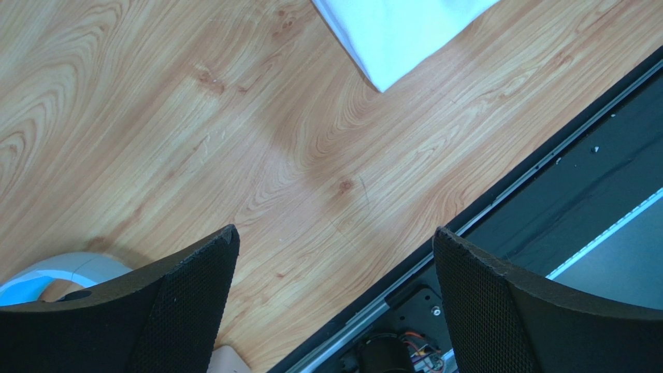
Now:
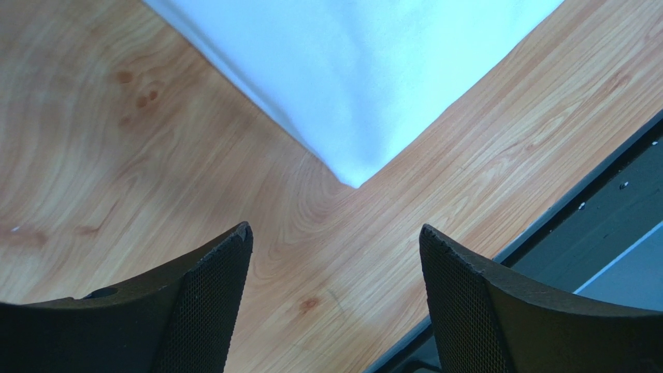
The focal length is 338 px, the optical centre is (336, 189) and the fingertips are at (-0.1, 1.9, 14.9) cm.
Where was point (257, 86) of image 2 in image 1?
[336, 19]
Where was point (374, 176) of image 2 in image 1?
[394, 93]
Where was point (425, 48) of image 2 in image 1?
[420, 10]
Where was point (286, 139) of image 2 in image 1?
[346, 58]
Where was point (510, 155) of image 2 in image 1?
[487, 99]
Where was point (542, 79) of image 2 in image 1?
[502, 47]
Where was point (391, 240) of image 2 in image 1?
[404, 147]
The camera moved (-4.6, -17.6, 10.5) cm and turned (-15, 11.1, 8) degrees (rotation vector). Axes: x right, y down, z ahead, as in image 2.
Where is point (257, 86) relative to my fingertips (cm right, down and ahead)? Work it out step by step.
In image 1: (336, 19)
Lens distortion: small
Without the rotation = (336, 19) rotated by (15, -11.1, -8) degrees = (226, -112)
Shift in y = -112 - 86 = -198 px
Pixels from centre = -112 - 189 = -301 px
Depth = (focal length × move down - pixels from centre × move ahead) / shift = (338 × (-17.6) - (-301) × 10.5) / (-198) = (-5948.8 - (-3160.5)) / (-198) = -2788.3 / (-198) = 14.1 cm
Right of the camera = (x - centre x) × depth / focal length = (257 - 336) × 14.1 / 338 = -3.3 cm
Down from the camera = (y - centre y) × depth / focal length = (86 - 189) × 14.1 / 338 = -4.3 cm
Offset = (right, down, depth) - fingertips = (-3.3, -4.3, 14.1) - (-0.1, 1.9, 14.9) = (-3.2, -6.2, -0.8) cm
If I closed now, would that point be between the fingertips? no
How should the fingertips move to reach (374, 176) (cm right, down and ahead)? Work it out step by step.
In image 1: (394, 93)
Lens distortion: small
Without the rotation = (394, 93) rotated by (15, -11.1, -8) degrees = (309, -15)
Shift in y = -15 - 176 = -191 px
Pixels from centre = -15 - 189 = -204 px
Depth = (focal length × move down - pixels from centre × move ahead) / shift = (338 × (-17.6) - (-204) × 10.5) / (-191) = (-5948.8 - (-2142)) / (-191) = -3806.8 / (-191) = 19.9 cm
Right of the camera = (x - centre x) × depth / focal length = (374 - 336) × 19.9 / 338 = 2.2 cm
Down from the camera = (y - centre y) × depth / focal length = (176 - 189) × 19.9 / 338 = -0.8 cm
Offset = (right, down, depth) - fingertips = (2.2, -0.8, 19.9) - (-0.1, 1.9, 14.9) = (2.3, -2.7, 5.0) cm
If I closed now, would that point be between the fingertips? no
